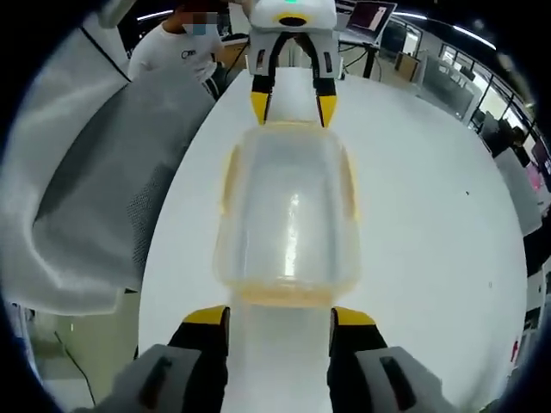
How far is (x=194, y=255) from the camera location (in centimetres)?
19.9

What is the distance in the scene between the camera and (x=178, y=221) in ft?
0.71

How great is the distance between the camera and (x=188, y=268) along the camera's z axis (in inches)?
7.53

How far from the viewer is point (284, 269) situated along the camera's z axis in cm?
19.1

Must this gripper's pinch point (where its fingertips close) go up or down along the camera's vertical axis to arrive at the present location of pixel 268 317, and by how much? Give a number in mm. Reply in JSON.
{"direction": "down", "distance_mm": 47}

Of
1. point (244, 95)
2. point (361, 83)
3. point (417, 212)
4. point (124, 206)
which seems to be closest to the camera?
point (124, 206)

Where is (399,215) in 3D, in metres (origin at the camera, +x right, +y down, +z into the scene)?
(0.175, -0.005, 0.215)

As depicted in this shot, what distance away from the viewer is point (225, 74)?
78.2 cm

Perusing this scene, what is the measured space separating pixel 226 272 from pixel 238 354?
0.311 ft

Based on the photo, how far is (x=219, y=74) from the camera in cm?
73.5

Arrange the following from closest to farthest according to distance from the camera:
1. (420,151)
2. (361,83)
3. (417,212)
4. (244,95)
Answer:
(417,212) < (420,151) < (244,95) < (361,83)

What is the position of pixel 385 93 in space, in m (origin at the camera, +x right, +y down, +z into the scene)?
(0.348, -0.404, 0.399)

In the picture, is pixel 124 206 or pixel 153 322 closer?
pixel 153 322

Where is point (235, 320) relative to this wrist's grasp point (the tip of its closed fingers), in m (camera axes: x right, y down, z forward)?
(-0.055, 0.053, 0.040)

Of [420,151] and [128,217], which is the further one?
[420,151]

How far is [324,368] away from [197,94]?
1.753ft

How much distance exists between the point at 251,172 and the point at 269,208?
0.06m

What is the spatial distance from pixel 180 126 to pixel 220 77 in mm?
785

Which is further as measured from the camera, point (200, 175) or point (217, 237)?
point (200, 175)

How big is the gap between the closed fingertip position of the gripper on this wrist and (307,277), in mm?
64

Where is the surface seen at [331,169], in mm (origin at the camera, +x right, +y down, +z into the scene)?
(79, -71, 248)

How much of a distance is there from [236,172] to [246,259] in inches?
4.95

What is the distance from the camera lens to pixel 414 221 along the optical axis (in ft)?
0.69

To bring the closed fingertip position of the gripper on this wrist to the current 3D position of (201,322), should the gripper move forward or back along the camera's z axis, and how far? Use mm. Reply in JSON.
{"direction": "back", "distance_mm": 53}

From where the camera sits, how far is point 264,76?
0.532ft

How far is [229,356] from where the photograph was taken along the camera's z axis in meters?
0.15

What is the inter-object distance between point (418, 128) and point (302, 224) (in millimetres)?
430
